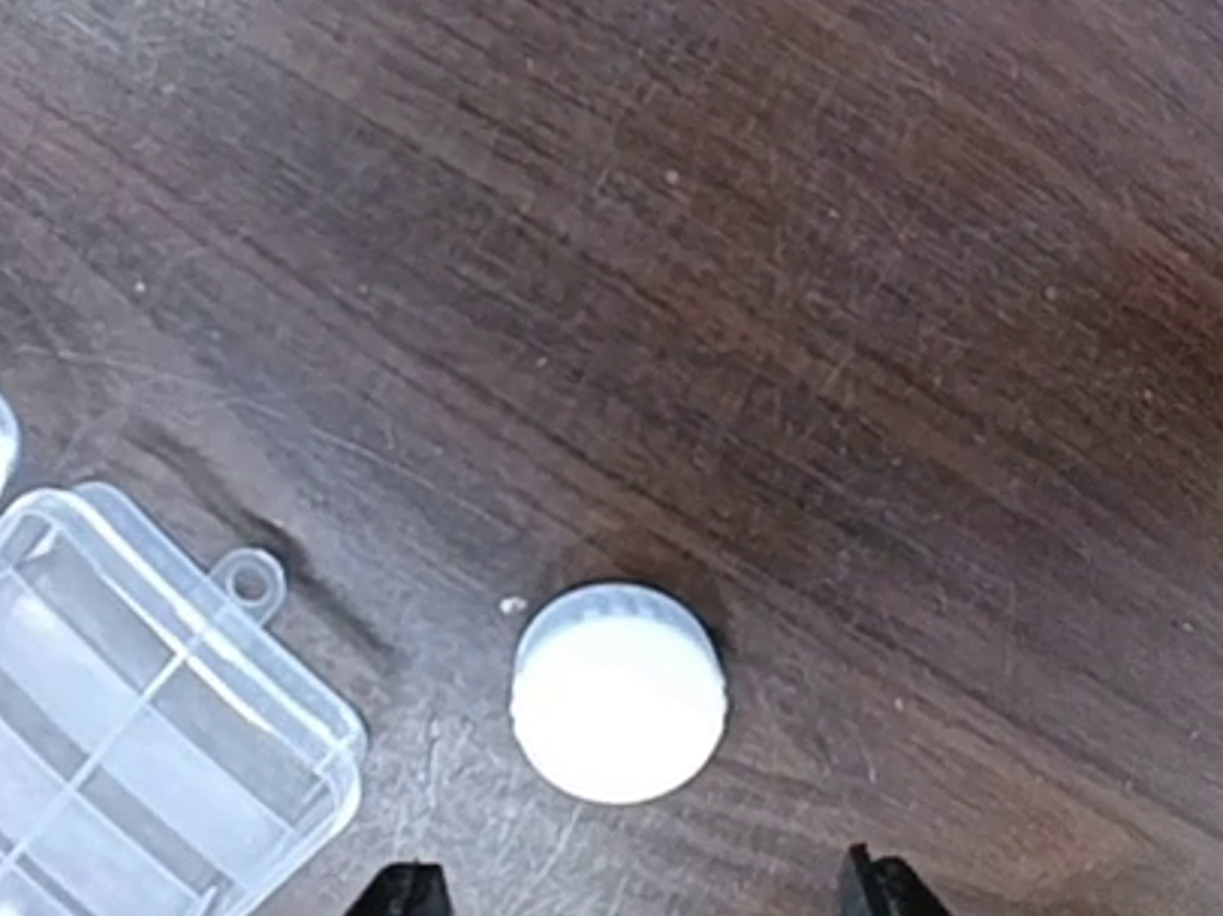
Q1. Is the white cap near x=622, y=679 small enough across to fit a 5 cm opening? Reply YES or NO.
A1. YES

